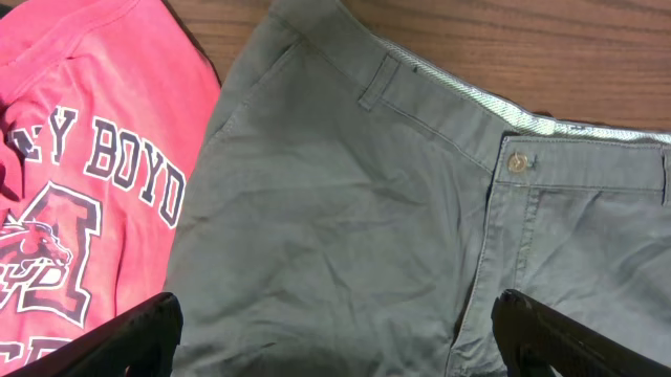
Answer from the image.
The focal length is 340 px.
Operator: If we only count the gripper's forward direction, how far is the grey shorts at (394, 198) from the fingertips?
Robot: 17.1cm.
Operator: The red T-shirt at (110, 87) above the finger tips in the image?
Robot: Yes.
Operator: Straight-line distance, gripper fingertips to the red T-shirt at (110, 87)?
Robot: 25.6cm.
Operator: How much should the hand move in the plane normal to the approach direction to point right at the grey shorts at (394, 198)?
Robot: 4.5cm to the right, 5.4cm down.
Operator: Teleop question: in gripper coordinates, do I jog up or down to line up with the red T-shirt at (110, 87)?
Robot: Up.
